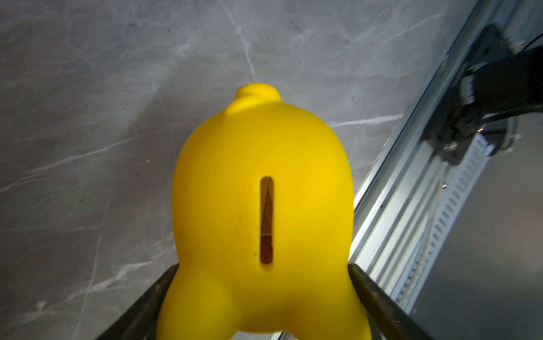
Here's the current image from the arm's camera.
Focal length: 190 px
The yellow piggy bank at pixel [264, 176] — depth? 2.6 in
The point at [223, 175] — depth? 2.6 in
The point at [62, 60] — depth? 6.2 in
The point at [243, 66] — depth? 7.7 in
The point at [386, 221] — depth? 9.7 in
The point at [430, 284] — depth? 10.4 in
